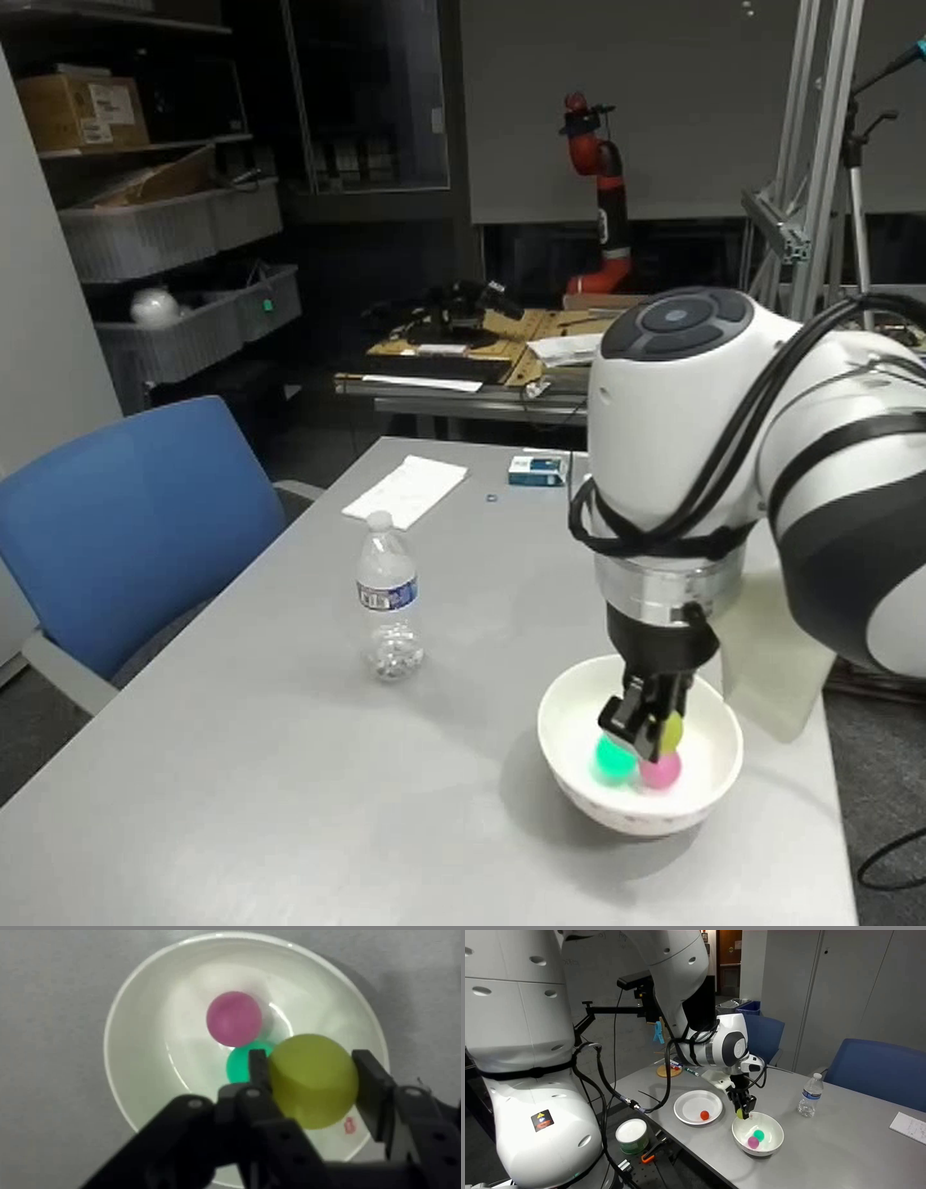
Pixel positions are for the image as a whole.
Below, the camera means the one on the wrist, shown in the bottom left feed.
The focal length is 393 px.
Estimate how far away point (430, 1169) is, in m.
0.085
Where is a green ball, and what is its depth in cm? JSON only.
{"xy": [240, 1066], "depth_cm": 28.1}
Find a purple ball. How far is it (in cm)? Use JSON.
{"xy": [234, 1019], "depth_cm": 27.5}
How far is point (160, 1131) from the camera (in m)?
0.106
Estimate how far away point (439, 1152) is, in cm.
9.1
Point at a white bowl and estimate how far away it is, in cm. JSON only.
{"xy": [142, 1044], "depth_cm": 29.2}
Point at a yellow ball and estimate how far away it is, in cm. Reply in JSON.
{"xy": [313, 1081], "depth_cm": 16.1}
